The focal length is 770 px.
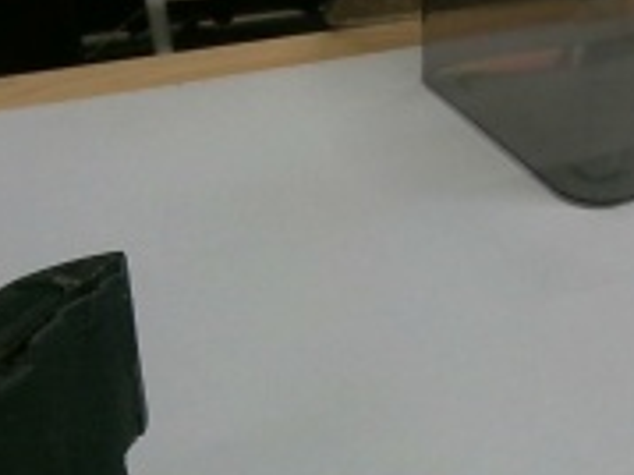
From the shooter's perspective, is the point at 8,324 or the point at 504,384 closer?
the point at 8,324

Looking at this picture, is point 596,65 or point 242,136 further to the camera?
point 242,136

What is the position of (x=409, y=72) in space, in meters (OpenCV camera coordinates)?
(0.055, -0.096, 0.448)

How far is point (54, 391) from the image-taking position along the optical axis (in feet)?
0.25

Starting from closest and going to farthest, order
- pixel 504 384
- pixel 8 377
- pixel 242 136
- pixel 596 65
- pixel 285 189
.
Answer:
1. pixel 8 377
2. pixel 504 384
3. pixel 596 65
4. pixel 285 189
5. pixel 242 136

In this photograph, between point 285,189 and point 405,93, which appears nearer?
point 285,189

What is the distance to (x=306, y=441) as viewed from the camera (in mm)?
229

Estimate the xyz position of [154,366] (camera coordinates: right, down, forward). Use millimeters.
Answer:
(-51, 42, 261)

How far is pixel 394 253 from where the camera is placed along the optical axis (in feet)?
0.99

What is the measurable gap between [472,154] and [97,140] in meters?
0.18

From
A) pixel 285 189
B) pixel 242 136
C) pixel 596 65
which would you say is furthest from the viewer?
pixel 242 136

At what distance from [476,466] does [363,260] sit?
105 millimetres

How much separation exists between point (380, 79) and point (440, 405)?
0.25m

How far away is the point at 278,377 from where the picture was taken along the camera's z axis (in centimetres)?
25.2

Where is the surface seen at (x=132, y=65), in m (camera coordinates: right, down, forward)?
(-0.113, -0.109, 0.517)

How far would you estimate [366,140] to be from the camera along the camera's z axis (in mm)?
382

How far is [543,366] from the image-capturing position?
24.6 cm

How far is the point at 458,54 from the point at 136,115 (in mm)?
166

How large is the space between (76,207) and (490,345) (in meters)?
0.19

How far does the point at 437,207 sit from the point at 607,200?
74mm

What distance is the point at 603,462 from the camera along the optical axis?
0.696 feet

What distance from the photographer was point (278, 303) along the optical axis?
283 millimetres

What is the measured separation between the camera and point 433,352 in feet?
0.84
